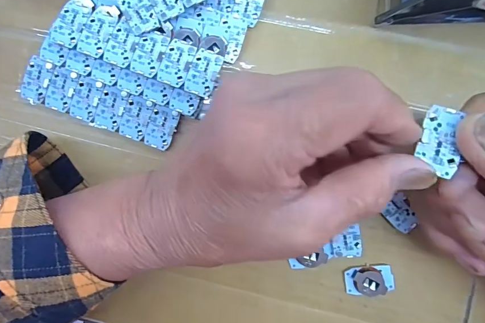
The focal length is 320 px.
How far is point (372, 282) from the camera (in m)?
0.204
